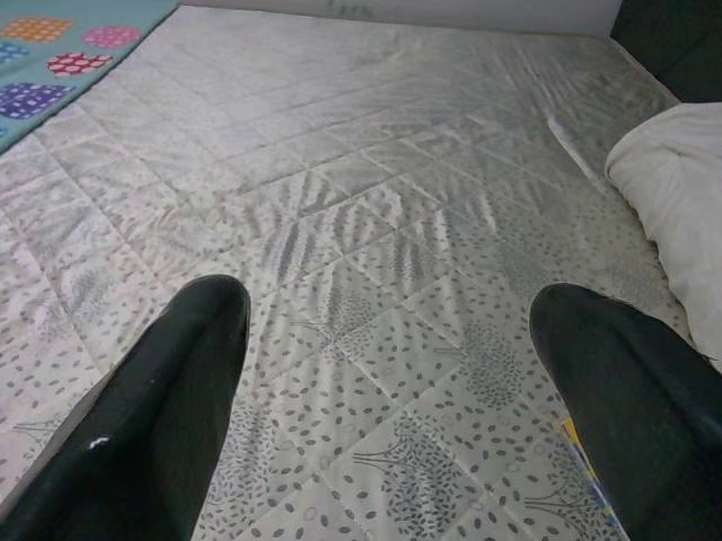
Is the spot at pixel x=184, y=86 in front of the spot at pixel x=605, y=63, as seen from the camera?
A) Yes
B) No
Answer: A
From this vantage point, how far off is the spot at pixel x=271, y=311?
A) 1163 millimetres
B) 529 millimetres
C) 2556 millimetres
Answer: B
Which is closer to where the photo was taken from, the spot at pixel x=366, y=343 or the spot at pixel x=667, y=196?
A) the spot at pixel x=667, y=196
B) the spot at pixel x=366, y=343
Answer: B
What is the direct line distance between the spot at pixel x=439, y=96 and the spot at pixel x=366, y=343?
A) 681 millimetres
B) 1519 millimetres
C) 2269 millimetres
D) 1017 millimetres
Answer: A
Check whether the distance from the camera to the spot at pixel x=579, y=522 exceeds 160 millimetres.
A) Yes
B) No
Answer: A
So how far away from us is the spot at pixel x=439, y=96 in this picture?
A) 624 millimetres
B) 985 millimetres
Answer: B
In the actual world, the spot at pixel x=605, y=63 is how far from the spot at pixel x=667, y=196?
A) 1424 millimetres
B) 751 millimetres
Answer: B
